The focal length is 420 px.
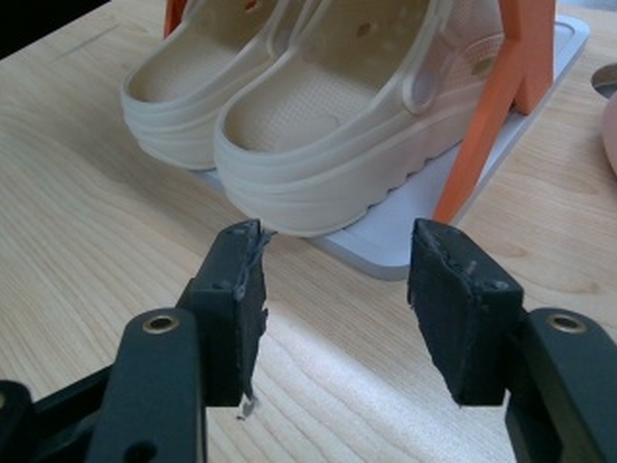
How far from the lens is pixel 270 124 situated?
23.3cm

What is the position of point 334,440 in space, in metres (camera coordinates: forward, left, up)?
(0.171, -0.011, -0.086)

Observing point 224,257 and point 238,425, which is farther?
point 238,425

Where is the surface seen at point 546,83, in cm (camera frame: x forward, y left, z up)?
(25.1, -14.3, 8.8)

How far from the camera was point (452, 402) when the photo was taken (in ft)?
0.566

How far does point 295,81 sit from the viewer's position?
24.0 cm

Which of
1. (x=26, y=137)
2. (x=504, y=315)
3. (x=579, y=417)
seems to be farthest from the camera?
(x=26, y=137)

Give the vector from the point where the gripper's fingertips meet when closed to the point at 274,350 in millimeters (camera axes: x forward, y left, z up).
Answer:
(87, 24, -50)

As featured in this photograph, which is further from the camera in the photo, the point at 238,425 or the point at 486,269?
the point at 238,425

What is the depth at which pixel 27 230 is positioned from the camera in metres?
0.281

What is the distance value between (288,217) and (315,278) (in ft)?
0.126

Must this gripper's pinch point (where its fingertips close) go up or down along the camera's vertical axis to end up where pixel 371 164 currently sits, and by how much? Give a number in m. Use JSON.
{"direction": "up", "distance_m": 0.038}

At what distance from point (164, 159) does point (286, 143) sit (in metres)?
0.084

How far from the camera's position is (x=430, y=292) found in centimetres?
9.3

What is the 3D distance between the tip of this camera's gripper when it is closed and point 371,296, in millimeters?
102

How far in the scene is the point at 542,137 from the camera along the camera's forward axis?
0.255 m

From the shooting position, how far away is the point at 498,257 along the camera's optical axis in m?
0.210

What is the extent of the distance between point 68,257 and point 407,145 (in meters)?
0.214

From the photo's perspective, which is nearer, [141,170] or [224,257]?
[224,257]

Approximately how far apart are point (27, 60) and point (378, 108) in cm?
44.3

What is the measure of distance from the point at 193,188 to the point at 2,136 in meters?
0.217

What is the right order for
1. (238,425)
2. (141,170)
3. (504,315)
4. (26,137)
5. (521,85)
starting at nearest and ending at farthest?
(504,315) < (238,425) < (521,85) < (141,170) < (26,137)

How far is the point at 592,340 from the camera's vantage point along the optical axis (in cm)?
6.5

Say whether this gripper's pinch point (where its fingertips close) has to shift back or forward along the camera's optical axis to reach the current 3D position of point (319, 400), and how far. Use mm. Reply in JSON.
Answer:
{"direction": "forward", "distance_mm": 69}

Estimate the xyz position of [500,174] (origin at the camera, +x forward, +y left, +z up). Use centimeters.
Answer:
(24.3, -11.1, 3.3)

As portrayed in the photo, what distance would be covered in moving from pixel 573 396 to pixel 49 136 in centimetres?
40.3

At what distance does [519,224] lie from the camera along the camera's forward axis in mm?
220
